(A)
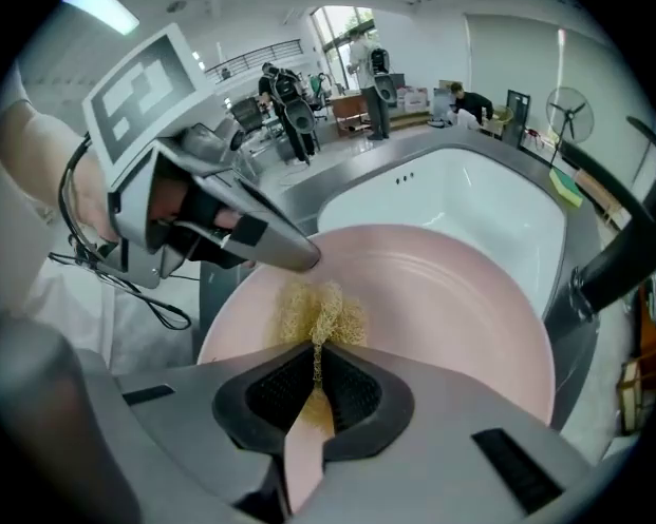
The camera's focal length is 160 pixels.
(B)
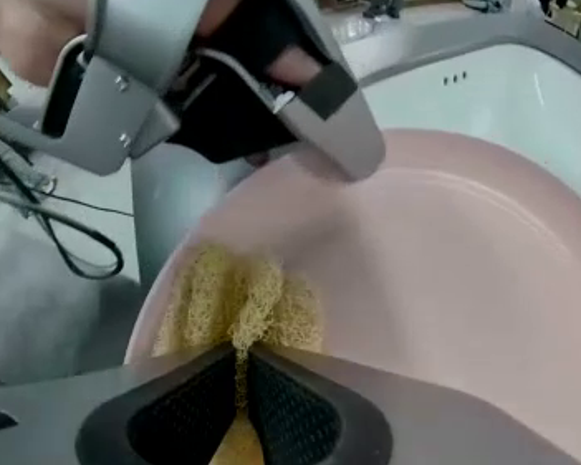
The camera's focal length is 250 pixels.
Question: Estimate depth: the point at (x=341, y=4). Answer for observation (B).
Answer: 87.6 inches.

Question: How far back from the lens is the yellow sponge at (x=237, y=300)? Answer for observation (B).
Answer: 4.7 inches.

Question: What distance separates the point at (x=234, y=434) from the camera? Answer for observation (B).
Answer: 3.9 inches.

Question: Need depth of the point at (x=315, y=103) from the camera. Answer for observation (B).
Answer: 3.4 inches.

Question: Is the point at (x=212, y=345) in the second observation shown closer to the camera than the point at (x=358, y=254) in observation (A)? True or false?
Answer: True.

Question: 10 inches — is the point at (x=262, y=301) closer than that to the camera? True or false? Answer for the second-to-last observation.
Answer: True.

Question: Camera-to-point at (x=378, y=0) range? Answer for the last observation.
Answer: 78.3 inches.

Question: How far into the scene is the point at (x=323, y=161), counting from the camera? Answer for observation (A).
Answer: 82.5 inches.

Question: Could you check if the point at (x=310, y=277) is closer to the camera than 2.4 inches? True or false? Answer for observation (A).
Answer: False.

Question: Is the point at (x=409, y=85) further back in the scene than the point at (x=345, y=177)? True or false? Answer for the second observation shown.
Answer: True.

